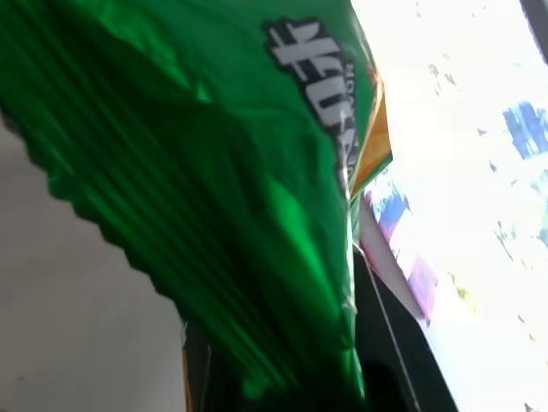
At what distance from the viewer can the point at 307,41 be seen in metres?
0.07

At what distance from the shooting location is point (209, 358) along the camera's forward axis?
6.7 centimetres

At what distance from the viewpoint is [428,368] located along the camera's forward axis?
6.3cm

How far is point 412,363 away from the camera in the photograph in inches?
2.48

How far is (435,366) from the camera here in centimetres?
6.4

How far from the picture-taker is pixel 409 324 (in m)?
0.07

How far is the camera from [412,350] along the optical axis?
0.212ft
